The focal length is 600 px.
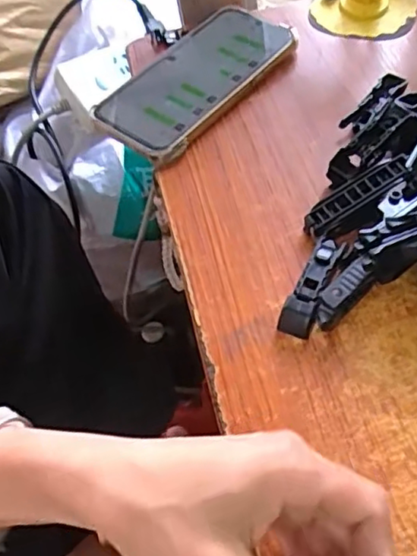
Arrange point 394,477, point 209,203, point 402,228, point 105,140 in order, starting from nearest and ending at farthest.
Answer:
point 394,477 < point 402,228 < point 209,203 < point 105,140

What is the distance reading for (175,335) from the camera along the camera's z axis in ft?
2.413

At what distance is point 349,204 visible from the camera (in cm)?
36.3

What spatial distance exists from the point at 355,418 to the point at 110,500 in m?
0.134

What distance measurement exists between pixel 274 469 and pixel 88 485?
0.071m

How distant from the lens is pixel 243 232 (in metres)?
0.385

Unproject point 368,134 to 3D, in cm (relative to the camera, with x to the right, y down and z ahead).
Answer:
(10.5, -9.4, 37.9)

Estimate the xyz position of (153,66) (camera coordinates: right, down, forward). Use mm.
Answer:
(-44, -171, 472)

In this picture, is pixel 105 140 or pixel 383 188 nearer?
pixel 383 188

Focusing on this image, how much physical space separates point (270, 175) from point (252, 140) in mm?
44

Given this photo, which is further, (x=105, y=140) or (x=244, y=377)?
(x=105, y=140)

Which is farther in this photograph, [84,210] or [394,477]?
[84,210]

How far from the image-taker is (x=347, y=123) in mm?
412

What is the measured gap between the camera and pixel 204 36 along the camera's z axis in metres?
0.480

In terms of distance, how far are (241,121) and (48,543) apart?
1.133 ft

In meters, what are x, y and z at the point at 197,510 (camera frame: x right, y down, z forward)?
(-0.003, 0.081, 0.221)

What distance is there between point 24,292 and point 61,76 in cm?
31.5

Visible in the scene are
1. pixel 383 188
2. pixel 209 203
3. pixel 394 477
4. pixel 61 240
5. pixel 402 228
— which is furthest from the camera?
pixel 61 240

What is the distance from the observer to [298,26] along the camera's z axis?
48.9 centimetres

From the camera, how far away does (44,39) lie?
0.639 metres

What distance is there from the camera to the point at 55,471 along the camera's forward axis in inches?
9.72

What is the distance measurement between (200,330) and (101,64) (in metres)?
0.391

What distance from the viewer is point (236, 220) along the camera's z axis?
1.280 feet
